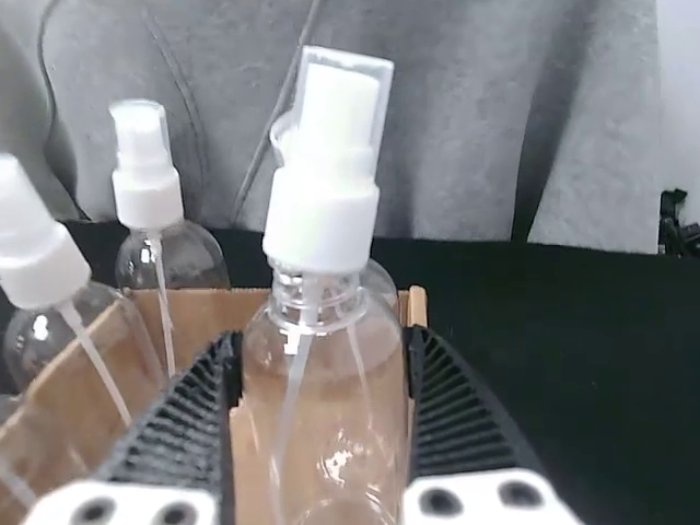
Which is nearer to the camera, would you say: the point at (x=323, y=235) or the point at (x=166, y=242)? point at (x=323, y=235)
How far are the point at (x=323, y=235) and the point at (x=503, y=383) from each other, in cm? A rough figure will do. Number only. 16
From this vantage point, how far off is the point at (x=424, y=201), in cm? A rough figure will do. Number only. 33
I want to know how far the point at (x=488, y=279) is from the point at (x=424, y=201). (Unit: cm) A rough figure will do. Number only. 7
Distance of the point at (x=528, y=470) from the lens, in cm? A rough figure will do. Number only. 8
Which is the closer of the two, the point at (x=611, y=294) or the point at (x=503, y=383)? point at (x=503, y=383)
